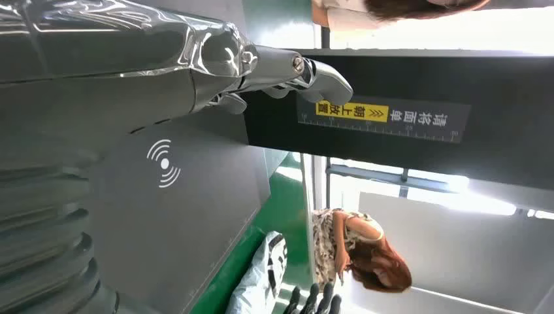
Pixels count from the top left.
Please report the distance between the lens and pixel (527, 61).
=> Around 23.5 cm
